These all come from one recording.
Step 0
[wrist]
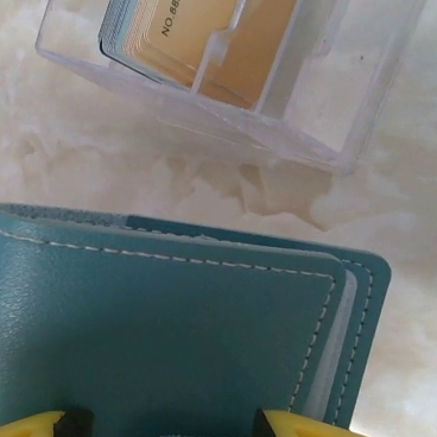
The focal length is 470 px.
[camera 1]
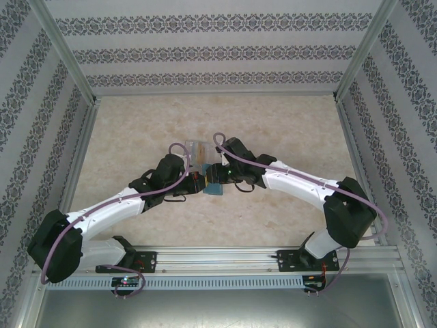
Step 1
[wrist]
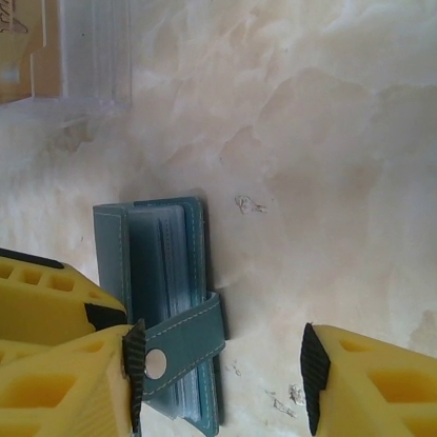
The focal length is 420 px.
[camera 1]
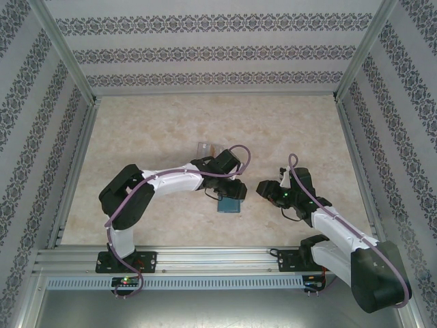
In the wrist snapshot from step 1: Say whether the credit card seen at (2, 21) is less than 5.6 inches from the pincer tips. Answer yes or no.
No
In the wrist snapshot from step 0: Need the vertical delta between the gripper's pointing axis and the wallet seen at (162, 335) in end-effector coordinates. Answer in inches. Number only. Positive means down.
-0.8
